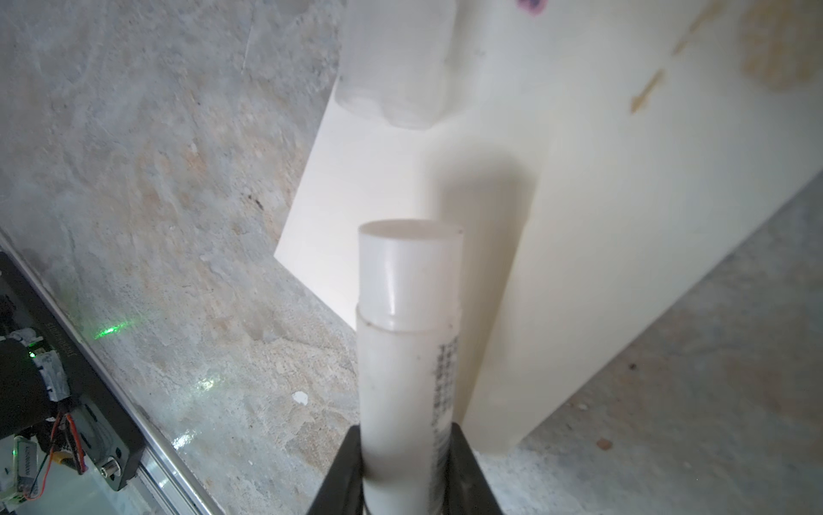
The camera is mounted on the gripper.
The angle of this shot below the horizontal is 67 deg.
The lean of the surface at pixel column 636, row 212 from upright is 89 deg.
